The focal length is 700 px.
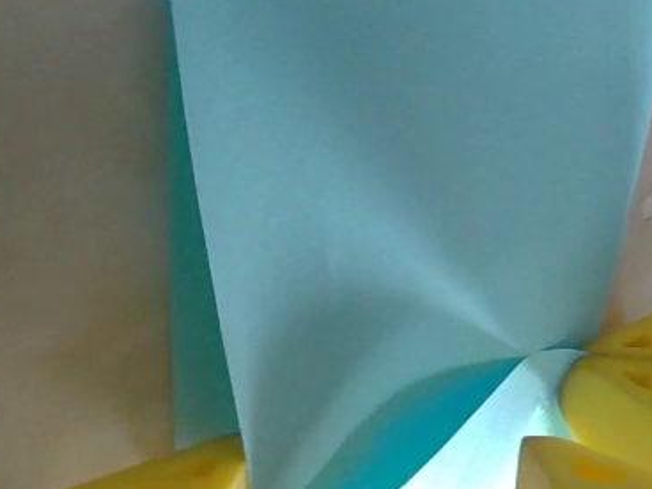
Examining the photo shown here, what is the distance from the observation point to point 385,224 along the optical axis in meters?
0.103

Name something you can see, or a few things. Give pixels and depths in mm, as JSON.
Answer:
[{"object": "sheet", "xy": [419, 103], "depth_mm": 99}]

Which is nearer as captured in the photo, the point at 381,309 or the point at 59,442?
the point at 59,442

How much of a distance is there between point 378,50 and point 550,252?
0.060 m

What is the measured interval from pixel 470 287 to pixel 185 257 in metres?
0.054

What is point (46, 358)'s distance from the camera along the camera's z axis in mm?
82

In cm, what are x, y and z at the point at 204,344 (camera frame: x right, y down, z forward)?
(-1.6, 1.3, 9.4)

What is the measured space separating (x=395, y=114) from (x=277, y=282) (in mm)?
29

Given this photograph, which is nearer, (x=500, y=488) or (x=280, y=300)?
(x=280, y=300)

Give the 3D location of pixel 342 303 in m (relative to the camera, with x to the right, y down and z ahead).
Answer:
(0.003, 0.009, 0.104)

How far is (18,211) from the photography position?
0.075m

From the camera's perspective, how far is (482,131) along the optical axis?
0.357 feet

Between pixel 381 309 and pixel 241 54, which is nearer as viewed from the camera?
pixel 241 54

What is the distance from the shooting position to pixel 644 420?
0.128 meters

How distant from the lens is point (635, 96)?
5.09 inches

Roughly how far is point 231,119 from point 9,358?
1.42 inches

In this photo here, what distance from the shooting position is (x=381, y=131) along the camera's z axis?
0.097m

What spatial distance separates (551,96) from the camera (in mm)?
116
